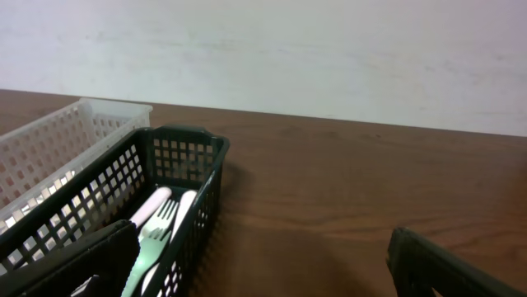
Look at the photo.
The forward distance from the fingertips along the approach axis to the basket at pixel (50, 148) is 0.249 meters.
To be in line with the mint-green fork at pixel (152, 243), the fingertips should slide 0.115 meters to the left.
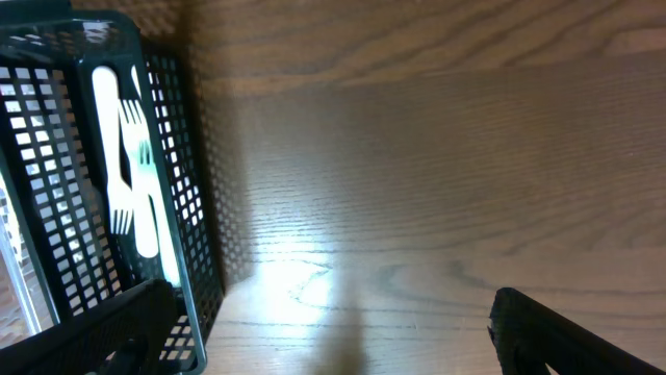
The forward distance from the fingertips along the approach axis to the basket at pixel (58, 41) is 0.203 meters.
To be in line with the basket, the fingertips should slide 0.207 meters to the left.
